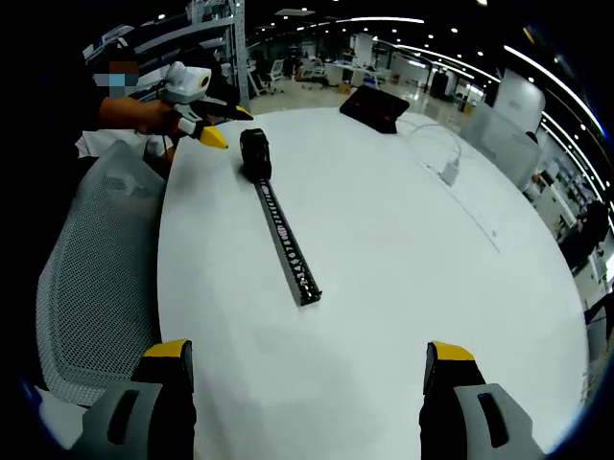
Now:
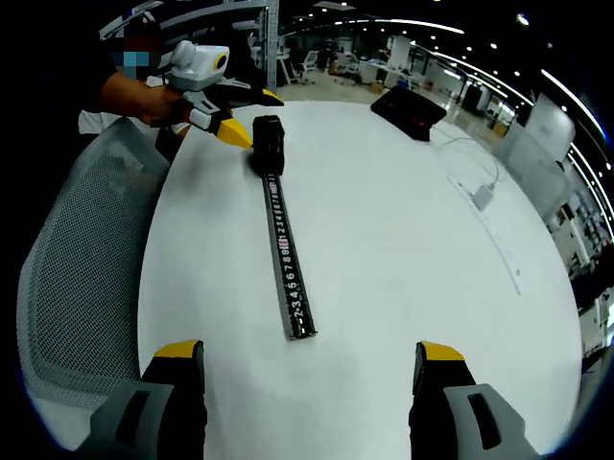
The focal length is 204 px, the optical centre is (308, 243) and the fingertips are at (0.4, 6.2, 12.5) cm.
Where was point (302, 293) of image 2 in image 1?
[308, 274]
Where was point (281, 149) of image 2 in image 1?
[268, 158]
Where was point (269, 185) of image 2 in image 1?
[261, 188]
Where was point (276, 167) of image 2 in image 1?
[265, 172]
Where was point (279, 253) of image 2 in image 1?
[281, 242]
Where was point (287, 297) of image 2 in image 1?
[296, 280]
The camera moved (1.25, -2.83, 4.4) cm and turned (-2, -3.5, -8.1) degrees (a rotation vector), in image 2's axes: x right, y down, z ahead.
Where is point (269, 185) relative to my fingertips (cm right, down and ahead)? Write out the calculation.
In image 1: (261, 188)
Lens distortion: small
Corrected for the turn = (261, 188) rotated by (2, 3.5, 8.1) degrees = (282, 176)
Shift in x = 282 - 269 = 13 px
Pixels from centre = 282 - 308 = -26 px
Depth = (focal length * move right - pixels from centre * move ahead) / shift = (204 * 1.25 - (-26) * 4.4) / 13 = (255 - (-114.4)) / 13 = 369.4 / 13 = 28.4 cm
Right of the camera: about -5.8 cm
Down from the camera: about -8.5 cm
From the fingertips = (right, down, depth) - fingertips = (-5.8, -8.5, 28.4) - (0.4, 6.2, 12.5) = (-6.2, -14.7, 15.9) cm
Between the fingers? no
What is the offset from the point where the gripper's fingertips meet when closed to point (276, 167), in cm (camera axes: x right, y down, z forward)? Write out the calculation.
In image 1: (265, 172)
Lens distortion: small
Corrected for the turn = (265, 172) rotated by (2, 3.5, 8.1) degrees = (288, 160)
Shift in x = 288 - 276 = 12 px
Pixels from centre = 288 - 308 = -20 px
Depth = (focal length * move right - pixels from centre * move ahead) / shift = (204 * 1.25 - (-20) * 4.4) / 12 = (255 - (-88)) / 12 = 343 / 12 = 28.6 cm
Right of the camera: about -4.8 cm
Down from the camera: about -11.5 cm
From the fingertips = (right, down, depth) - fingertips = (-4.8, -11.5, 28.6) - (0.4, 6.2, 12.5) = (-5.2, -17.7, 16.1) cm
Between the fingers? no
